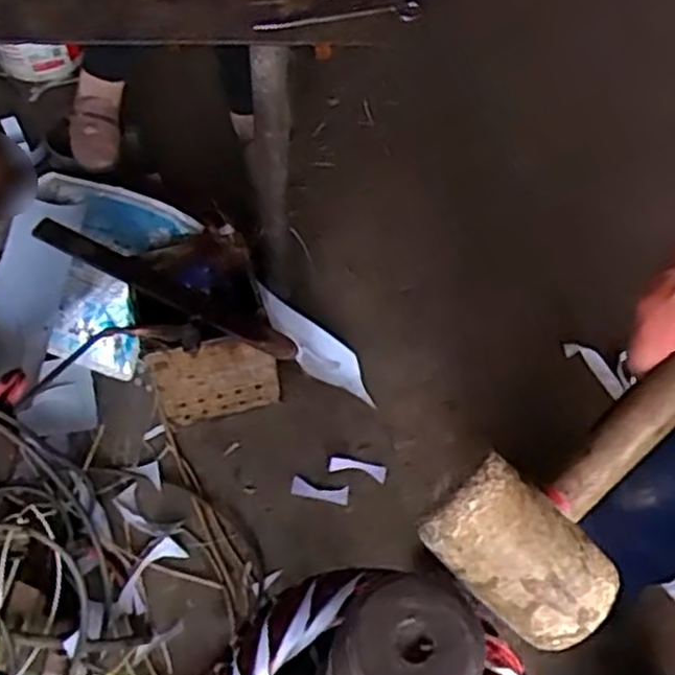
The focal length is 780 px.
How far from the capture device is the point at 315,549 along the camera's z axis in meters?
1.184

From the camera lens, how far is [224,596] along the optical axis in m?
1.152

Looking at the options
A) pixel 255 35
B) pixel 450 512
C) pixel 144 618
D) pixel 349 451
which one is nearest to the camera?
pixel 450 512

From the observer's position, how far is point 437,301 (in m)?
1.440

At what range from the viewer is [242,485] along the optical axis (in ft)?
4.068

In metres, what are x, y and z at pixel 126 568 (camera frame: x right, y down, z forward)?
(-0.311, 0.342, 1.159)

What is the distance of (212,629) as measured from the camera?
113.0cm

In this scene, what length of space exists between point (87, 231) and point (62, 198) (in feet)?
0.372

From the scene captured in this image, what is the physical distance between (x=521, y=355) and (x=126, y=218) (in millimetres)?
704

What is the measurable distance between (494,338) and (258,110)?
63.0 cm

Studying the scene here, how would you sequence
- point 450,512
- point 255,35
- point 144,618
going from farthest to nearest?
point 144,618
point 255,35
point 450,512

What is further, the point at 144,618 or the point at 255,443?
the point at 255,443

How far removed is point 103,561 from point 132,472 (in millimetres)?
142

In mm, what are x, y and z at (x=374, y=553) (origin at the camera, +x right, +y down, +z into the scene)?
(55, 323, 1183)

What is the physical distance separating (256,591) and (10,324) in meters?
0.575

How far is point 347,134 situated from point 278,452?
0.748 meters

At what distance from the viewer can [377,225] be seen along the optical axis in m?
1.527

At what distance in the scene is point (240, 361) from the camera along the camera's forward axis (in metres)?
1.176

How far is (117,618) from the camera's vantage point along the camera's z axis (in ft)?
3.660

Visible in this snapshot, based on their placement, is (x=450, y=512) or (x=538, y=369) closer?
(x=450, y=512)

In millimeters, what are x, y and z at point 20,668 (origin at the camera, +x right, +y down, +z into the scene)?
(-399, 415, 986)

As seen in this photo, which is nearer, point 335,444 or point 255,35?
point 255,35

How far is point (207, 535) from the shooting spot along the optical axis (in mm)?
1194
